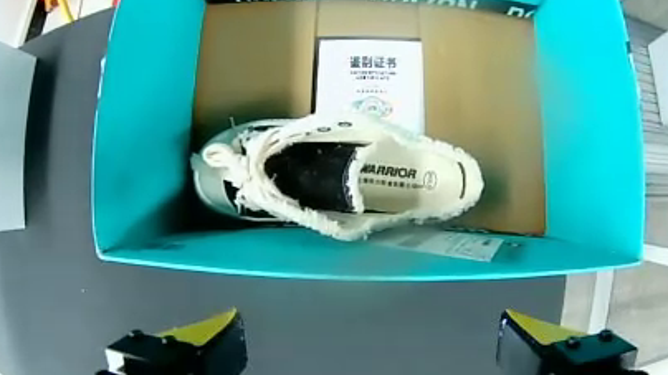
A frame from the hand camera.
the shoe near <344, 175>, width -> 8.9 cm
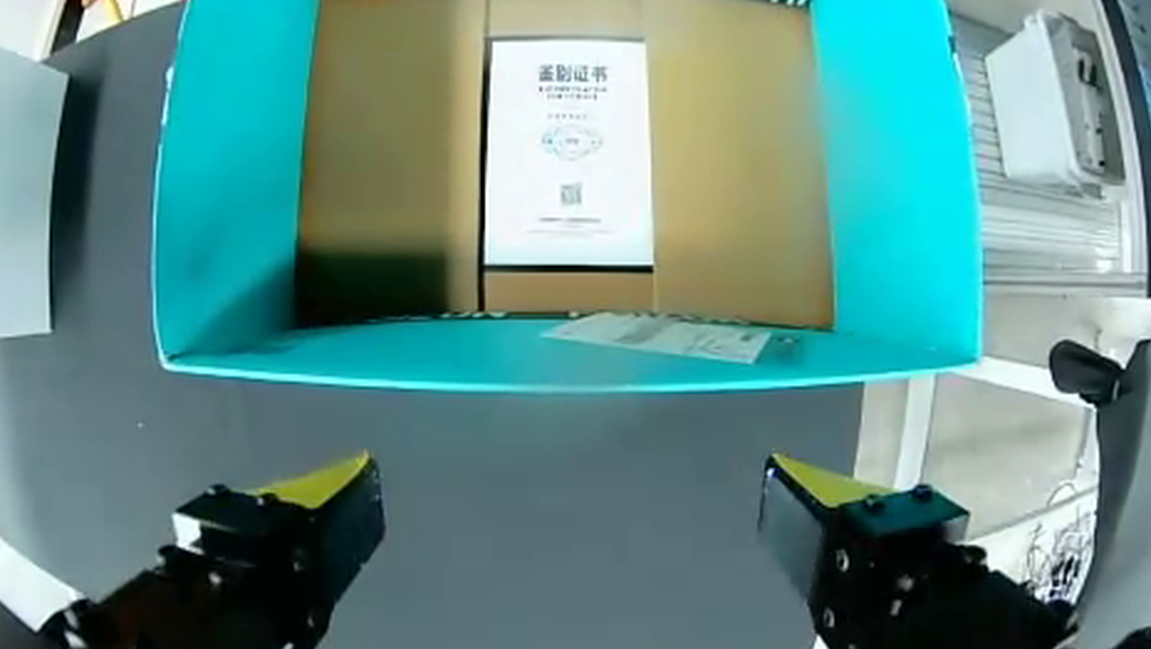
the paper card near <568, 201>, width -> 11.1 cm
